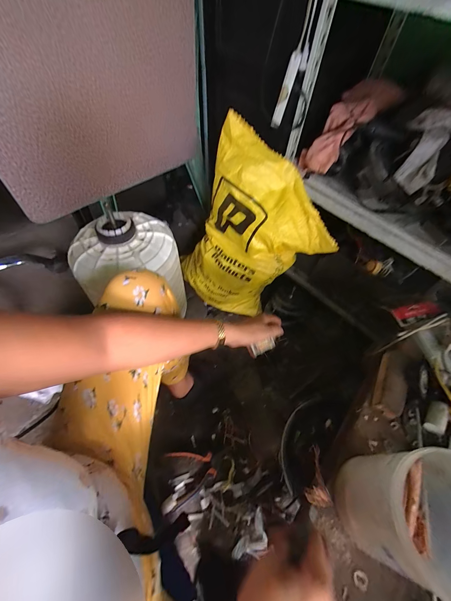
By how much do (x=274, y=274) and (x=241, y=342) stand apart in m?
0.364

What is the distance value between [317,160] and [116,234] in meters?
0.552

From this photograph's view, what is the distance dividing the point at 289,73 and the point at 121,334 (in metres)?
0.654

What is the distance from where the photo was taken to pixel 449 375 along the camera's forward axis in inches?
18.06

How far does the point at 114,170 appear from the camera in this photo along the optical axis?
726mm

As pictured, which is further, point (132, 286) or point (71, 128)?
point (71, 128)

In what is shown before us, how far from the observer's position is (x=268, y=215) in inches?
25.04

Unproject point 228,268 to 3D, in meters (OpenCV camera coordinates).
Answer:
(0.010, -0.101, 0.773)

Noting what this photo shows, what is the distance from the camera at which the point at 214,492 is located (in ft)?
2.113

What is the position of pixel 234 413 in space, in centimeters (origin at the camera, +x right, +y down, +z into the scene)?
(2.7, 34.3, 75.3)

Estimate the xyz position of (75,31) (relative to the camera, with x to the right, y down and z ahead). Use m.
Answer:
(-0.280, -0.503, 0.464)

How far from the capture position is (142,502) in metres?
0.383

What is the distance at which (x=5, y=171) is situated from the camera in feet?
1.801

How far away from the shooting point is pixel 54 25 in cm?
44.7

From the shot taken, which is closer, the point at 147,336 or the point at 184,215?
the point at 147,336

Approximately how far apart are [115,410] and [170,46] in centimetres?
83.4

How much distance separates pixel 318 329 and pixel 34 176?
0.935 m

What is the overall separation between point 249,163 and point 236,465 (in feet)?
2.617

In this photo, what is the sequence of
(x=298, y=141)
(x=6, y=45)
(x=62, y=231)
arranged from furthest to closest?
(x=62, y=231) → (x=298, y=141) → (x=6, y=45)

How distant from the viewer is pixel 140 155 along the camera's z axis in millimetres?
748

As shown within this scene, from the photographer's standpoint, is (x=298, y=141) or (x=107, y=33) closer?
(x=107, y=33)

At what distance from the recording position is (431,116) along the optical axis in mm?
537

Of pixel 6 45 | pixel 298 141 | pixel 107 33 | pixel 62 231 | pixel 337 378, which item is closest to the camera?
pixel 6 45
